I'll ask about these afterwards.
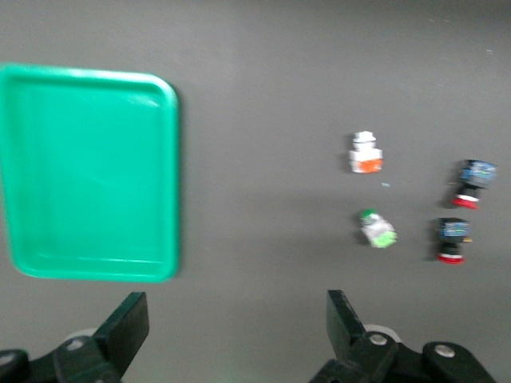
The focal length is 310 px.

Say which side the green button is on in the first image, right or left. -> right
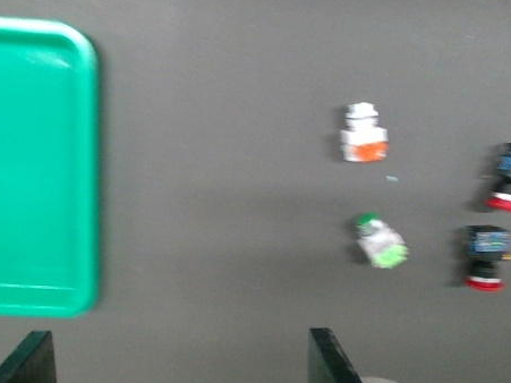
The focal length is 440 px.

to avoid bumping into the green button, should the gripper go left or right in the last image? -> left
